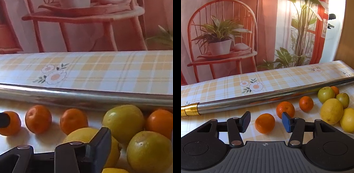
- the green-orange citrus at x=149, y=153 distance from viewpoint: 0.21 m
- sensor-to-spot at x=94, y=150 distance: 0.11 m
- farther object (the spot at x=155, y=1 | the spot at x=140, y=82): the spot at x=155, y=1
- measured distance the green-orange citrus at x=149, y=153 to the spot at x=116, y=93: 0.11 m
- camera-to-spot at x=84, y=28 distance: 0.77 m
- the spot at x=155, y=1 → the spot at x=94, y=150 length: 0.60 m
